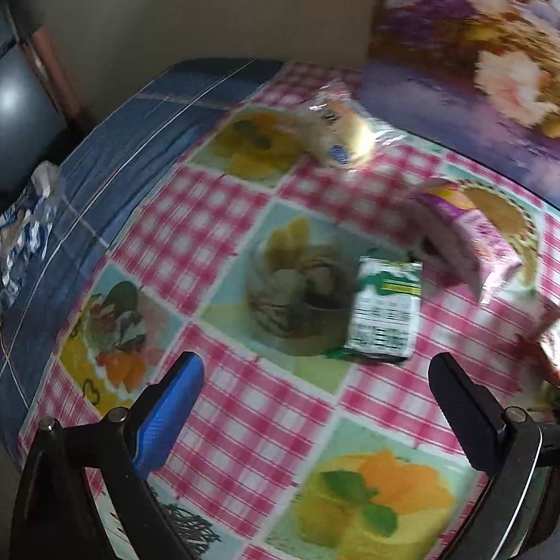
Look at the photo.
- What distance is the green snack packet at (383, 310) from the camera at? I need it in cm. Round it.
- Approximately 17 cm.
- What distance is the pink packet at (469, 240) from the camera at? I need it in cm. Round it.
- Approximately 17 cm.
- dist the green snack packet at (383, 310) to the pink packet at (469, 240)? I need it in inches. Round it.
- Approximately 3 in.
